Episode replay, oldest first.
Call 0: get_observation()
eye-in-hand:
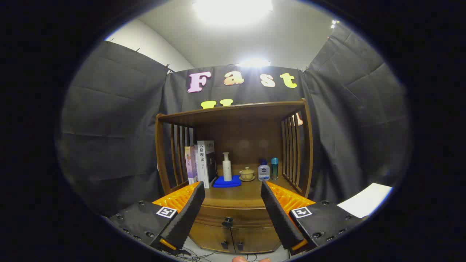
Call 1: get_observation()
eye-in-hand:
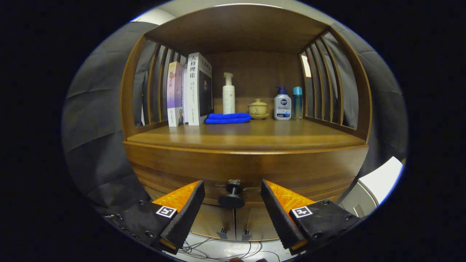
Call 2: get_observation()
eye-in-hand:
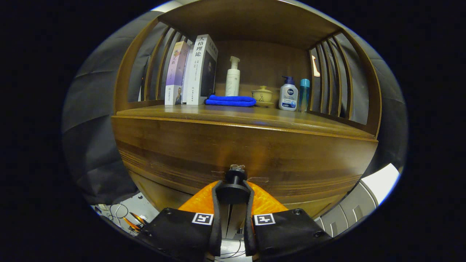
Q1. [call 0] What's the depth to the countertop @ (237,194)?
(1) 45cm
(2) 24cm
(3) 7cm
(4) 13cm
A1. (1) 45cm

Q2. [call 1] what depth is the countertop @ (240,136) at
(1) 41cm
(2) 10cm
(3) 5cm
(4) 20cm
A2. (4) 20cm

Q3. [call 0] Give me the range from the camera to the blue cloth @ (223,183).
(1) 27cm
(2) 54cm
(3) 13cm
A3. (2) 54cm

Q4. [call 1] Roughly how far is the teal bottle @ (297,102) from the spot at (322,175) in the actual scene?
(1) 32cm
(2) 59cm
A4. (1) 32cm

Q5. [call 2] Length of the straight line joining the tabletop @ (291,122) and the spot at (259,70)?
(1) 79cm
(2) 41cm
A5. (2) 41cm

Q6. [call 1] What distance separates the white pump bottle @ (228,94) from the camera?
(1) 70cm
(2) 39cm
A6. (2) 39cm

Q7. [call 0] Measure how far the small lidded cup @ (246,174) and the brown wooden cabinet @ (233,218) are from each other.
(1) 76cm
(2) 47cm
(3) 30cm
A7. (3) 30cm

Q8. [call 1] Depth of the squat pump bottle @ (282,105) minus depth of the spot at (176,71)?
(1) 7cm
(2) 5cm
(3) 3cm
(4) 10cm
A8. (4) 10cm

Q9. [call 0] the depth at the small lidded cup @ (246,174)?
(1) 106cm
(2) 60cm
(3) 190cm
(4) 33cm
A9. (2) 60cm

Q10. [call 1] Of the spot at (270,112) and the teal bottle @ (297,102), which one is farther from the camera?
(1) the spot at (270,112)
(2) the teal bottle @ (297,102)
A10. (1) the spot at (270,112)

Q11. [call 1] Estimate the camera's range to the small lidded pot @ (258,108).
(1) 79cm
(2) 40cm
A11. (2) 40cm

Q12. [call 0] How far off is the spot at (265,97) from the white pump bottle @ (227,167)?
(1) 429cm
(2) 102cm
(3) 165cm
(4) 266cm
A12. (2) 102cm

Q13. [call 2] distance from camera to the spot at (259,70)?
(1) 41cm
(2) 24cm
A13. (1) 41cm

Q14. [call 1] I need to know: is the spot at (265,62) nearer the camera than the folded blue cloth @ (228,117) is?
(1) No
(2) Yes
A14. (1) No

